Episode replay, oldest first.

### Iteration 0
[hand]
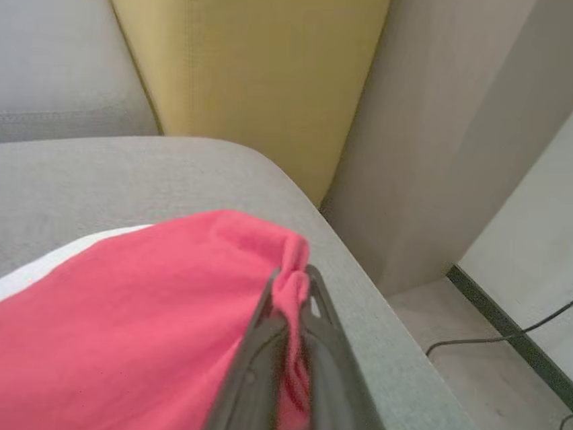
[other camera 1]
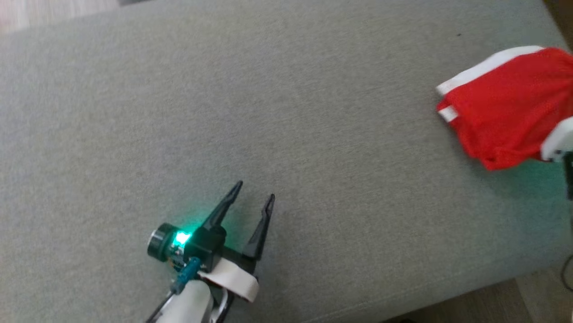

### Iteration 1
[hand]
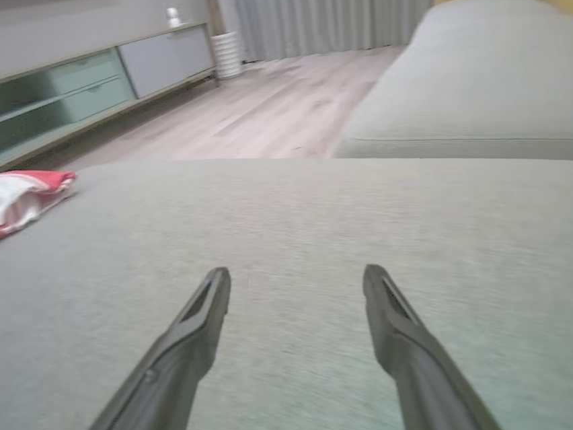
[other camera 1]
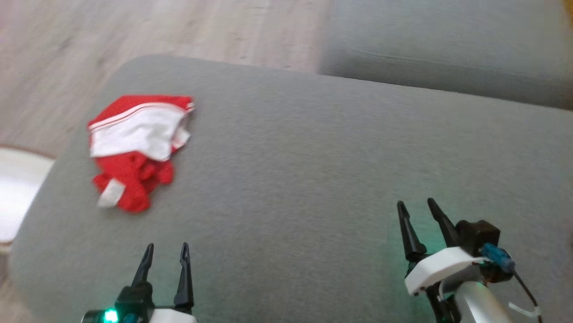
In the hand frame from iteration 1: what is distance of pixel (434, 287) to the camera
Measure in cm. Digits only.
17.7

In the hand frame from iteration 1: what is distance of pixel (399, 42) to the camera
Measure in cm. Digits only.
325.6

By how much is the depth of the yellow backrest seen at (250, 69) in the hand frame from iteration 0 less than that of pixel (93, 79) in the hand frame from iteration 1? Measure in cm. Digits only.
155.6

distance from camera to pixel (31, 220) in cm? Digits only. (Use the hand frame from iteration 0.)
22.4

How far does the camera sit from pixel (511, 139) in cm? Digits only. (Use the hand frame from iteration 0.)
47.6

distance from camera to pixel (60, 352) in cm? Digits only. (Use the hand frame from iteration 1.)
19.5

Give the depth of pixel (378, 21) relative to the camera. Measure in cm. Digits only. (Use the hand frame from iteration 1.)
325.0

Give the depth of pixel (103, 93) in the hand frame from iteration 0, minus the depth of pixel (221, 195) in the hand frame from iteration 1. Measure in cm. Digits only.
14.6

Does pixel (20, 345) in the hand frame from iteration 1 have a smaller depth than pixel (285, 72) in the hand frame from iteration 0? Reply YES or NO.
YES.

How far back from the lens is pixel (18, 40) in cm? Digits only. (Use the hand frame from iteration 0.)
51.2

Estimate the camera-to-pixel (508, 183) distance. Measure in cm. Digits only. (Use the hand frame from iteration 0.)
56.3

